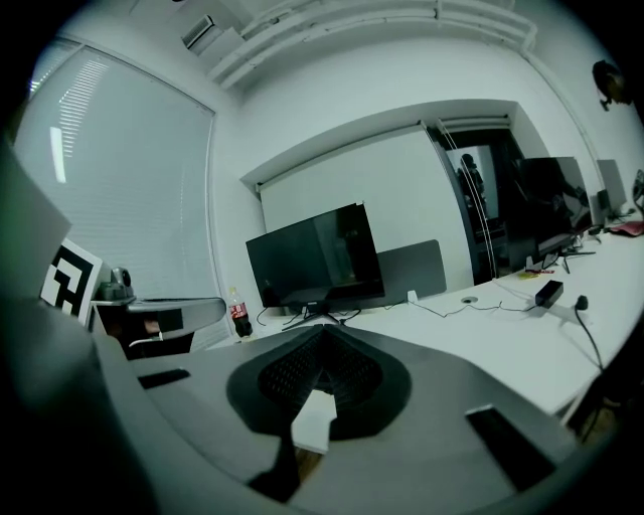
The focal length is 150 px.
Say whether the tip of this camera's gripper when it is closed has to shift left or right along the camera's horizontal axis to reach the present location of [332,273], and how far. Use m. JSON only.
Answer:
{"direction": "right", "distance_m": 0.046}

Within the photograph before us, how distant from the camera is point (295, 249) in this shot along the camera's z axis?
66.4 cm

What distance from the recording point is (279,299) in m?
0.738

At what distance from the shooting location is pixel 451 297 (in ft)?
1.700

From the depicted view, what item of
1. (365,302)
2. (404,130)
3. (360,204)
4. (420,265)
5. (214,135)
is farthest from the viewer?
(214,135)

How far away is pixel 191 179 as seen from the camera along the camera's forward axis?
2.324 feet

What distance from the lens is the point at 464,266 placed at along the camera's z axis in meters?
0.678

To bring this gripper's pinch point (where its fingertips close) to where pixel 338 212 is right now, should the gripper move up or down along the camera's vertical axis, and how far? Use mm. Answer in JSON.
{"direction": "up", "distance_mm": 209}

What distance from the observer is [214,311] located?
0.117 m

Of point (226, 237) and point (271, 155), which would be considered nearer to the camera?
point (226, 237)

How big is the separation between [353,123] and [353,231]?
753mm

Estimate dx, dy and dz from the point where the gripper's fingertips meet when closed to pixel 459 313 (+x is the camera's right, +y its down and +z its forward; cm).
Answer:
(46.3, 14.7, 28.3)

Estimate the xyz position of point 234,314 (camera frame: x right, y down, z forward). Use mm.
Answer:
(-428, 297, 658)

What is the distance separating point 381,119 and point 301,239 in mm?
908

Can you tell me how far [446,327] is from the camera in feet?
1.168

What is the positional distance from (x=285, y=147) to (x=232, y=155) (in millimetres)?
506

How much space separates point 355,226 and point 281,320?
0.655m

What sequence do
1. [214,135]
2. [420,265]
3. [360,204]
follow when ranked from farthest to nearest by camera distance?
[214,135]
[420,265]
[360,204]

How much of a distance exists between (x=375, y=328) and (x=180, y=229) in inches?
40.09

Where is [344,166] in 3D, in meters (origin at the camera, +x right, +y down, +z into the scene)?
(0.145, -0.578, 0.929)

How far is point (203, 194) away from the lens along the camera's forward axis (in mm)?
785

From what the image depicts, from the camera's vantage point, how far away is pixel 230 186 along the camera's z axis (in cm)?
97.9

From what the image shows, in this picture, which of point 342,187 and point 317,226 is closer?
point 317,226

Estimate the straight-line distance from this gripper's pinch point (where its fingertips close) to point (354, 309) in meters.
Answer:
0.666

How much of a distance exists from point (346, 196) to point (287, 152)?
521 mm

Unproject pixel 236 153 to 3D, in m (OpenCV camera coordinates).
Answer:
(-0.736, -0.860, 1.073)
